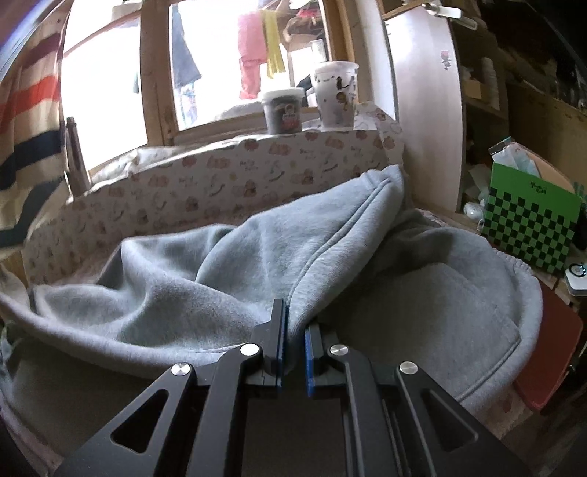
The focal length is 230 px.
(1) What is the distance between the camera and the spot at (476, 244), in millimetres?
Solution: approximately 164 mm
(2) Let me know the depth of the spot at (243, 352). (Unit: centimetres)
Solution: approximately 7.6 cm
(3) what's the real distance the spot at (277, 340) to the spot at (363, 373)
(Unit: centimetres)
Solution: approximately 3.8 cm
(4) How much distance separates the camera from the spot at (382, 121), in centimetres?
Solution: approximately 41.9 cm
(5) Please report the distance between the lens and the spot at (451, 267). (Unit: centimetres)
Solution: approximately 18.0 cm
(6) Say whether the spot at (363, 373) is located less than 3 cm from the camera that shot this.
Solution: no
